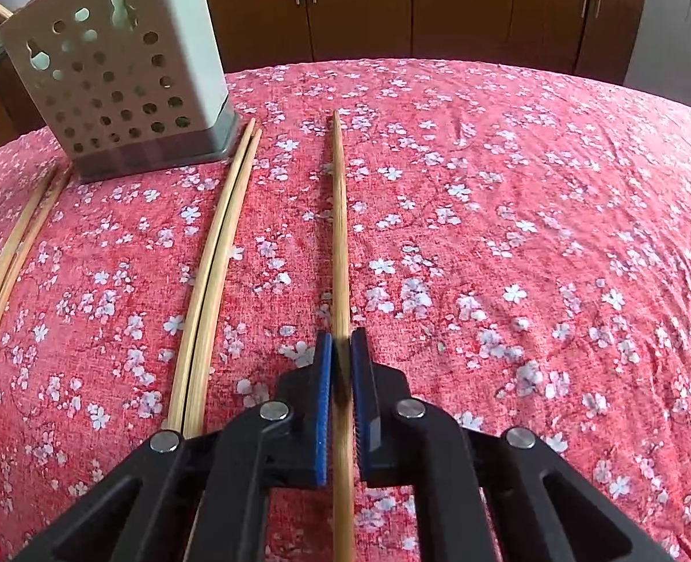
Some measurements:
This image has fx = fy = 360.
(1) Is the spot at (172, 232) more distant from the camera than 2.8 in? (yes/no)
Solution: Yes
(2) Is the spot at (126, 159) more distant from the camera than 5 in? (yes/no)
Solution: Yes
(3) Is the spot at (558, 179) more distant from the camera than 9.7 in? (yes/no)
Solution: No
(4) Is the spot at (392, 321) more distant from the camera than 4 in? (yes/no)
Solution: Yes
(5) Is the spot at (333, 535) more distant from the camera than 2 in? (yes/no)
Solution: Yes
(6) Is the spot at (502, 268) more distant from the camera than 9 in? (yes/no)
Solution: No
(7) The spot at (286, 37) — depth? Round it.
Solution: 42 in
